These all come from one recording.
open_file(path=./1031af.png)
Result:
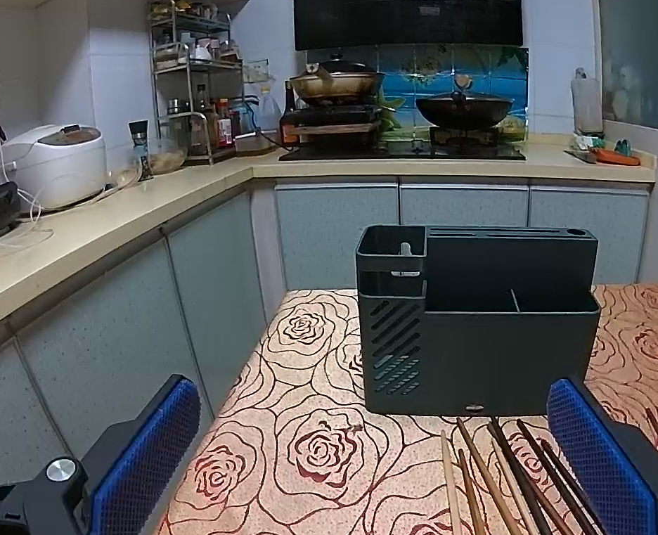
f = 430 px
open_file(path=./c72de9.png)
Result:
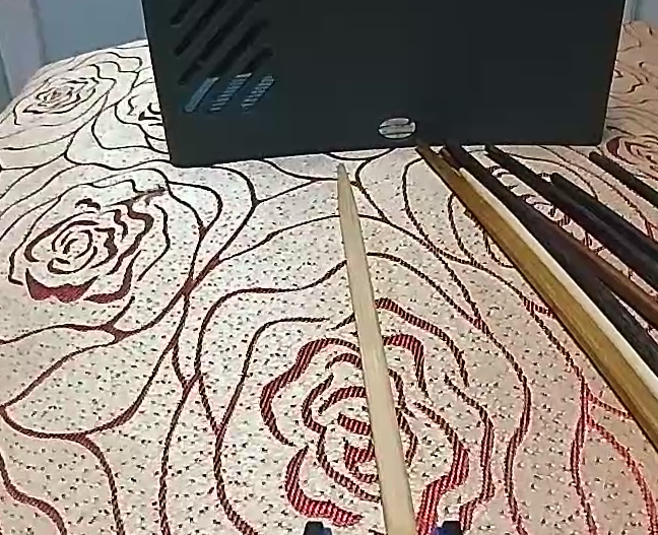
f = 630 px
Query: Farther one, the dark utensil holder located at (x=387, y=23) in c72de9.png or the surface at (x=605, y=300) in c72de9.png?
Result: The dark utensil holder located at (x=387, y=23) in c72de9.png.
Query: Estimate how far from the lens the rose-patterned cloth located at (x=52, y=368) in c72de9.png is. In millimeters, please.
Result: About 177 mm.
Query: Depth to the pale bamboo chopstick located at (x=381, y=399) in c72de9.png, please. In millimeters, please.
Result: About 158 mm.
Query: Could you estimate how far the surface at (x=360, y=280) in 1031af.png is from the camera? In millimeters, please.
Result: About 351 mm.
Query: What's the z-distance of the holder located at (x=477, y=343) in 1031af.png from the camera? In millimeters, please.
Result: About 342 mm.
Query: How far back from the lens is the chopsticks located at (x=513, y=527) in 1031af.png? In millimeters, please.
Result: About 248 mm.
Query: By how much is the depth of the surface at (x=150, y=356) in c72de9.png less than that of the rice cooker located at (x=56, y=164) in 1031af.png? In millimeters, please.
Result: 694 mm.
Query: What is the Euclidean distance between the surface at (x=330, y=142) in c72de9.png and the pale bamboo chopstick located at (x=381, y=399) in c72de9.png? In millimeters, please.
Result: About 153 mm.
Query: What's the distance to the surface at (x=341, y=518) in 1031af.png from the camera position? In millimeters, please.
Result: About 285 mm.
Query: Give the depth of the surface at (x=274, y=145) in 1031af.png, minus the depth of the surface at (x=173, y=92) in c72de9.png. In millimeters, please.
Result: 1357 mm.
